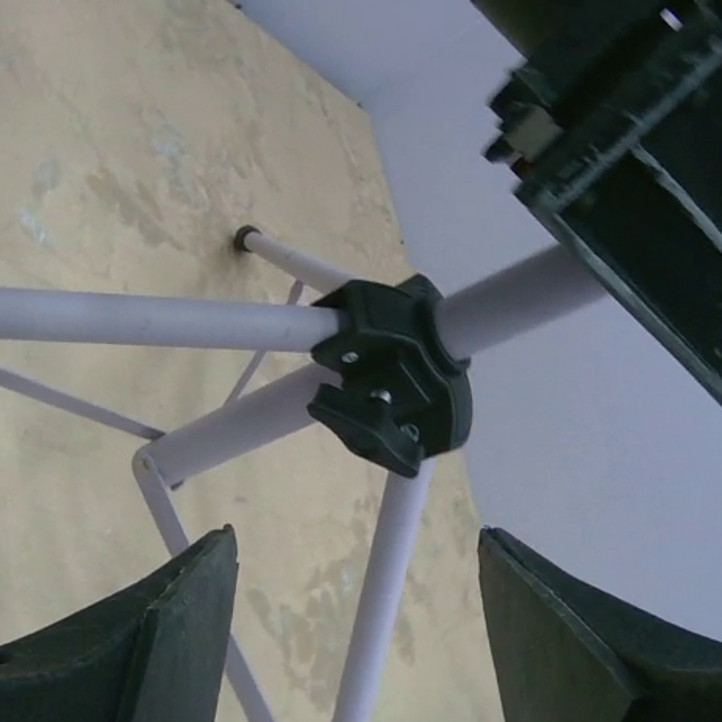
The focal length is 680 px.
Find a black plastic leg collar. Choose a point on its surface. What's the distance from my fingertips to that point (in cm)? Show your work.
Where the fingertips would meet: at (357, 544), depth ≈ 14.6 cm
Black plastic leg collar: at (396, 414), depth ≈ 19.8 cm
Forward = object depth - fingertip depth = 19.8 - 14.6 = 5.2 cm
Right of the fingertips ≈ 1.0 cm
Down from the fingertips ≈ -2.5 cm
Distance = √(forward² + right² + down²) = √(5.2² + 1.0² + (-2.5)²) = 5.9 cm
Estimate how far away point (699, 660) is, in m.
0.067
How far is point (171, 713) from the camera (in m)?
0.091
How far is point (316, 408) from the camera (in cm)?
18.7
